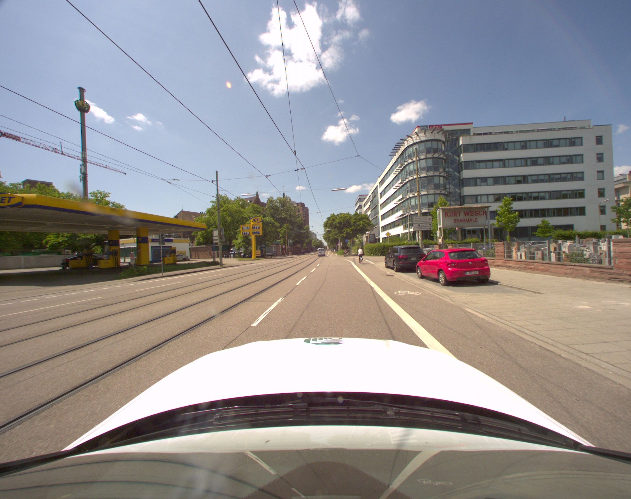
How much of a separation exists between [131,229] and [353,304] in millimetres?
34918

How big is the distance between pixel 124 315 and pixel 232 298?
2.79 metres

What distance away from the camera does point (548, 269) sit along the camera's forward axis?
31.0 feet

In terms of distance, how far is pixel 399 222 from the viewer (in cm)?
4938

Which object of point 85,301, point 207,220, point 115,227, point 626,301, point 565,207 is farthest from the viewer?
point 207,220

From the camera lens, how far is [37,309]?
7206 mm

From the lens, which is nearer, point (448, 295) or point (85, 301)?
point (448, 295)

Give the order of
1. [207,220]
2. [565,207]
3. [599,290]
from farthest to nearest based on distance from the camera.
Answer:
[207,220]
[565,207]
[599,290]

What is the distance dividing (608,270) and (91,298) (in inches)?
694

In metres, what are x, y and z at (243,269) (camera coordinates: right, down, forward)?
(-6.95, 1.89, 21.52)

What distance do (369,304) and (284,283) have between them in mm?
5261

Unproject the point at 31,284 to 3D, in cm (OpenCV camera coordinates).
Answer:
(-1777, 224, 1454)

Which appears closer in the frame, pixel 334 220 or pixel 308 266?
pixel 308 266

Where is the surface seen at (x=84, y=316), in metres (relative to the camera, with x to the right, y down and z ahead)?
(-6.31, 1.79, 6.32)

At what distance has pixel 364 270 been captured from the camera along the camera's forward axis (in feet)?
55.9

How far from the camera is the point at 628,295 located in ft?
18.8

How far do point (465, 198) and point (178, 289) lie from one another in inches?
1881

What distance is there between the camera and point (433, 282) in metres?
10.2

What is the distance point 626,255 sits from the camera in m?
6.81

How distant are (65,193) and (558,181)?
97.6m

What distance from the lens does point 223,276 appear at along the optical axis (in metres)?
15.7

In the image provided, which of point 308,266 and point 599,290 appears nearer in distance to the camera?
point 599,290

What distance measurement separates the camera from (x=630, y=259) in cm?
671
